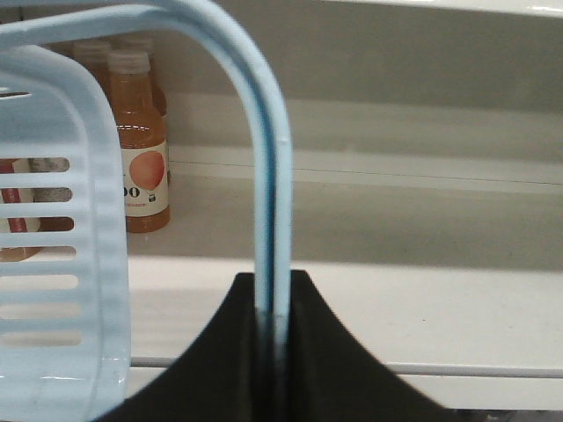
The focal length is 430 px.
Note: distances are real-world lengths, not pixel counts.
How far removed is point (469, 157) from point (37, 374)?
0.591 metres

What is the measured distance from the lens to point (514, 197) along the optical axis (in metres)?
0.634

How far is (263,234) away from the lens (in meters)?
0.106

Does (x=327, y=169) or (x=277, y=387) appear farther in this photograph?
(x=327, y=169)

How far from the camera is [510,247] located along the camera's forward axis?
0.520 metres

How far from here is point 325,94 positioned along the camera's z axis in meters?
0.597

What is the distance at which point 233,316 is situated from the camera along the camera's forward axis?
9.0cm

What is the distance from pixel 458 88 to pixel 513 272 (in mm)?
254

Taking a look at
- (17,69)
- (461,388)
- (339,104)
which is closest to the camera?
(17,69)

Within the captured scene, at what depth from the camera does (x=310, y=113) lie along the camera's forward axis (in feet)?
2.005

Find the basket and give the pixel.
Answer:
[61, 264]

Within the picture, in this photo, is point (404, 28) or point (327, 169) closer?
point (404, 28)

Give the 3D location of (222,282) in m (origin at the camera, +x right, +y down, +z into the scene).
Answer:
(-0.047, 0.084, 0.412)

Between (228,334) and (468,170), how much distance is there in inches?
25.23

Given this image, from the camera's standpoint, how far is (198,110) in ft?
1.987

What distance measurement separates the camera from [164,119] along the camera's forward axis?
1.601 ft

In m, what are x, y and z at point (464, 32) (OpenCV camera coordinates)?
(0.242, -0.204, 0.551)

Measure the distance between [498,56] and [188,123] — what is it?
0.419 m
